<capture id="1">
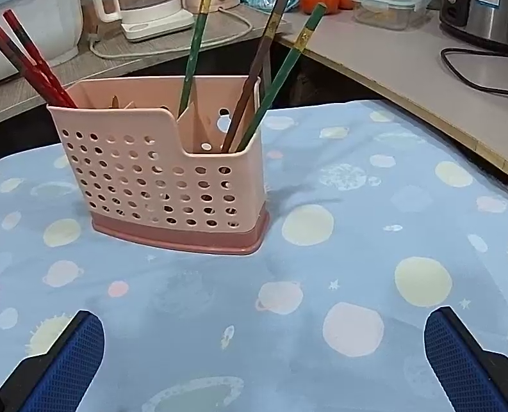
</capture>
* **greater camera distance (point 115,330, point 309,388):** point 115,330
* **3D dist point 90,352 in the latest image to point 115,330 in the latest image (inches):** 9
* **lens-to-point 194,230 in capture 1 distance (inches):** 14
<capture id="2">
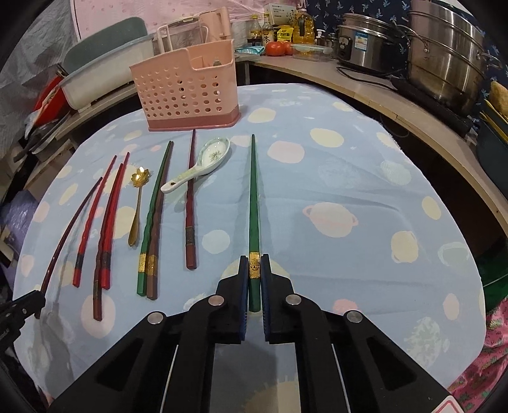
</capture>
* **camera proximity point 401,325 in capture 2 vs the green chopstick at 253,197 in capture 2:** point 401,325 in capture 2
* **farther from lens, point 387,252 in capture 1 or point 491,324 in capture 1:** point 387,252 in capture 1
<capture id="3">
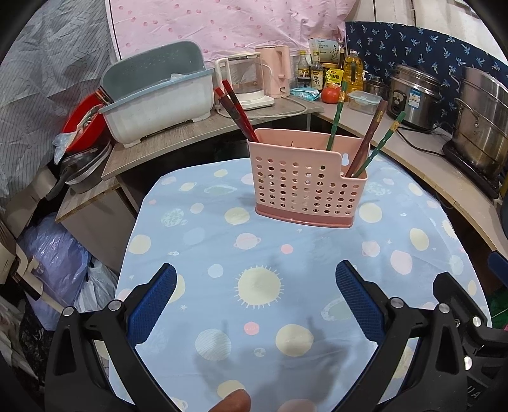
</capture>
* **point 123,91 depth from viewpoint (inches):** 22
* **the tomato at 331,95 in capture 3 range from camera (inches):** 28
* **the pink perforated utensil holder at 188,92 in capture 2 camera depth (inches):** 10
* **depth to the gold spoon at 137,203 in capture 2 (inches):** 8
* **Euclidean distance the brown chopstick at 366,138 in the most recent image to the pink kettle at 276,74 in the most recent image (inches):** 24
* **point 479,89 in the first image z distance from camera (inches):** 20
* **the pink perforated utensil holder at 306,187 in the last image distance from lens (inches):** 11
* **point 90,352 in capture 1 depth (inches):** 4
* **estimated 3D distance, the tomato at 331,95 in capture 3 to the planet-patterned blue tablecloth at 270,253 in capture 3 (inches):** 31
